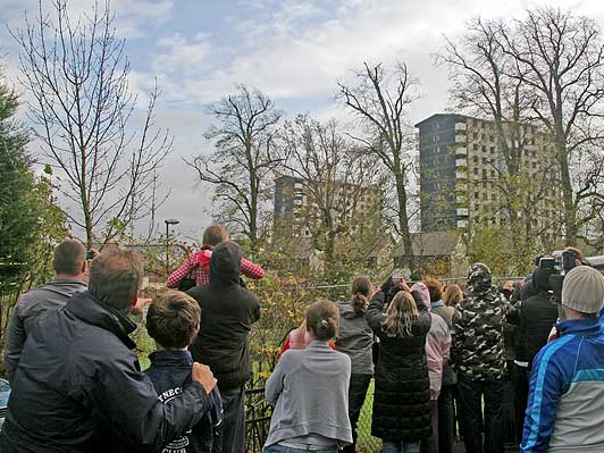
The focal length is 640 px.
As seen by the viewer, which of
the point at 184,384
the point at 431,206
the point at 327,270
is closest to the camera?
the point at 184,384

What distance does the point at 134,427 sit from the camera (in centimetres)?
262

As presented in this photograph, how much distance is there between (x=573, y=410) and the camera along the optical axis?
3.44 m

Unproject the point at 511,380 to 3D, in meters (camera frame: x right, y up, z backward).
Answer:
(2.39, -1.76, -7.40)

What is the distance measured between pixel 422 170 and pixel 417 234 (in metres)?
3.18

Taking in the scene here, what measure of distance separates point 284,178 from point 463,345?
29.4m

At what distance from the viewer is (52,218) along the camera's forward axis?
1013cm

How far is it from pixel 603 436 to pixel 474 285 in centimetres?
316

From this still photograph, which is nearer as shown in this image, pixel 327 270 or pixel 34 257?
pixel 34 257

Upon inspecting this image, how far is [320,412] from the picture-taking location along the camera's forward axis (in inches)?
180

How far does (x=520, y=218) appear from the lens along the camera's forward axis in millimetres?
24463

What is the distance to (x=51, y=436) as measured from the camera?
262 cm

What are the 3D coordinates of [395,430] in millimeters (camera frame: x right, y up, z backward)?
(849, -1854, -5862)

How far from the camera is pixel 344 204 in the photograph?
34.7 metres

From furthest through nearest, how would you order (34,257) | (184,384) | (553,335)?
1. (34,257)
2. (553,335)
3. (184,384)

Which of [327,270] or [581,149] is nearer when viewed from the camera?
[327,270]

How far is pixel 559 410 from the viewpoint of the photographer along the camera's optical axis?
3.46 meters

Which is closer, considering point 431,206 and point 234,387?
point 234,387

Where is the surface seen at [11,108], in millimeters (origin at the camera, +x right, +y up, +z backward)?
(-5095, 2074, -11241)

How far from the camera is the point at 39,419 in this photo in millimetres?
2634

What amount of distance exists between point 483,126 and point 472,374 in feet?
80.0

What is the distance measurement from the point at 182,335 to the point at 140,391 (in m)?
0.75

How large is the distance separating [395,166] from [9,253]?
24.4 meters
